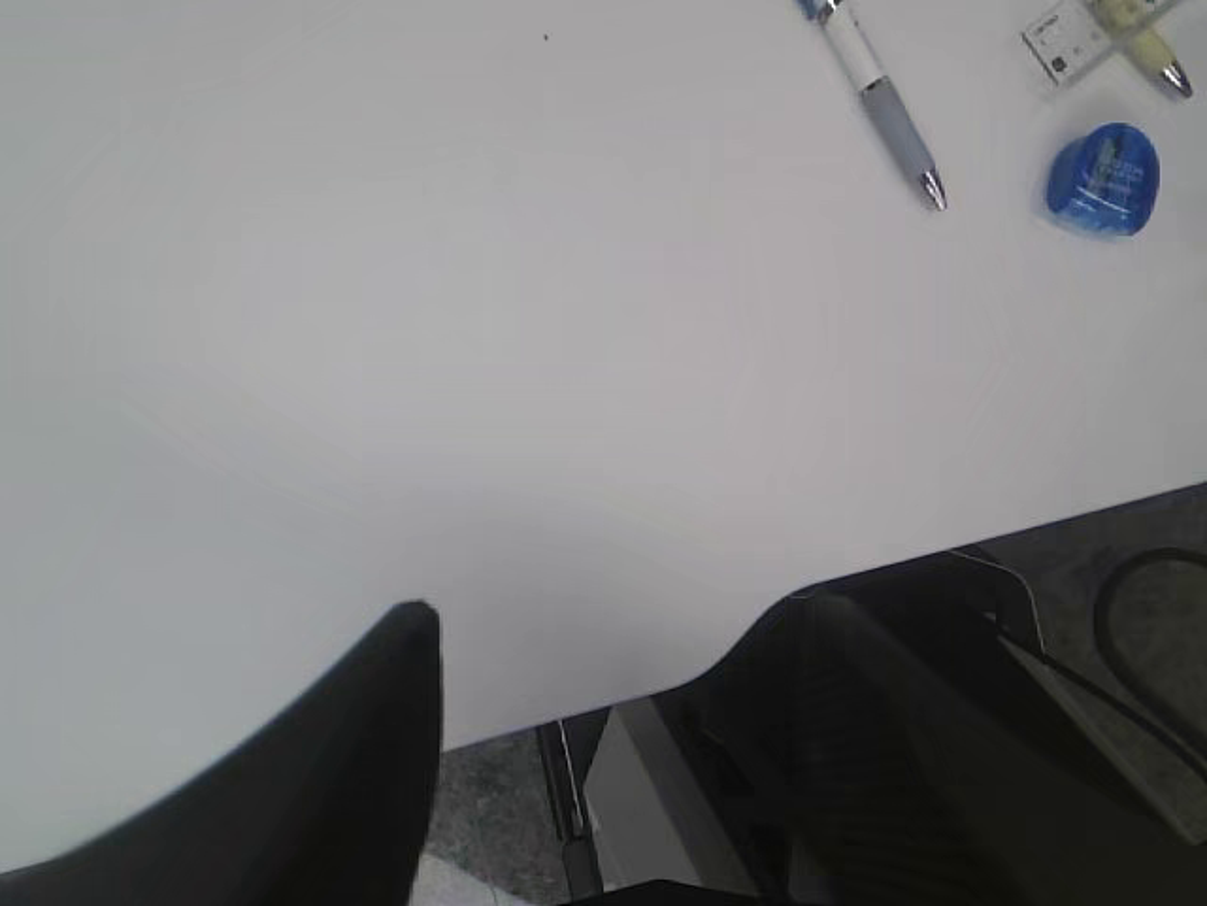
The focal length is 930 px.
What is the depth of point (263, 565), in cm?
33.4
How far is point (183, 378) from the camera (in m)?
0.333
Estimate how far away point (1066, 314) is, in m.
0.374
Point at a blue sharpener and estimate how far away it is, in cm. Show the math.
Pixel: (1100, 178)
Edges: (1101, 125), (1101, 234)
Size in the image = 234 - 125 = 109 px
True size: about 4.2 cm
Depth = focal length * true size / size in the image = 930 * 4.2 / 109 = 35.8 cm
